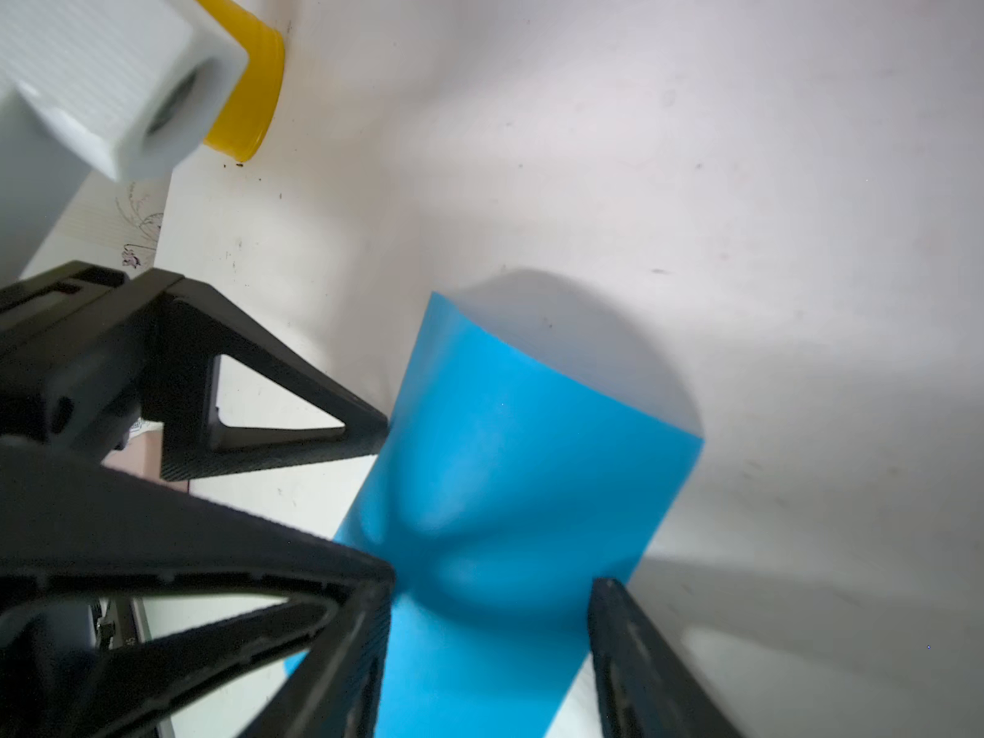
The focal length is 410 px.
Input: What is the vertical displacement of the blue paper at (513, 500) from the gripper axis in the end effector's frame, in inches? Format: JSON Positive means down.
Output: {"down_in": -0.5}
Input: For this image, determine the depth of the blue paper. Answer in inches. Format: JSON
Output: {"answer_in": 4.1}
Input: How far do the fingertips need to slide left or right to match up with the blue paper, in inches? Format: JSON Count left as positive.
Output: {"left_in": -0.3}
